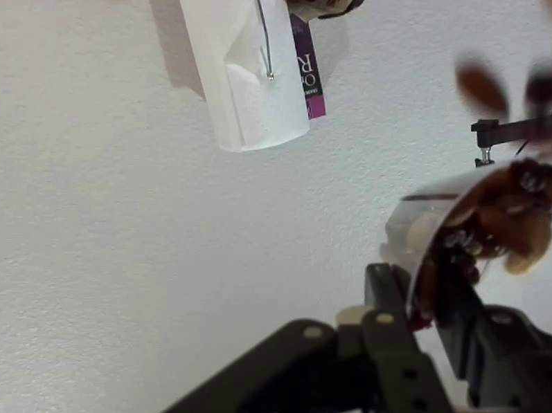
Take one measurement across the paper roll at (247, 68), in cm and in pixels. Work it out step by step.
Actual span ~ 13.7 cm
Edge pixels: (200, 78), (295, 59)
Span in pixels = sqrt((295 - 200)**2 + (78 - 59)**2) = 97 px
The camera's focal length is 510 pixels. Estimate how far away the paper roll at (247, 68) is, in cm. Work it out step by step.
Distance from the camera = focal length * actual span / span in pixels = 510 * 13.7 / 97 = 72.0 cm
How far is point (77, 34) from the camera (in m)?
0.866
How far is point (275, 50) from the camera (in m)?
0.690
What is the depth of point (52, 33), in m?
0.857
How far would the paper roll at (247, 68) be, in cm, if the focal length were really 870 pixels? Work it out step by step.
Distance from the camera = focal length * actual span / span in pixels = 870 * 13.7 / 97 = 122.9 cm
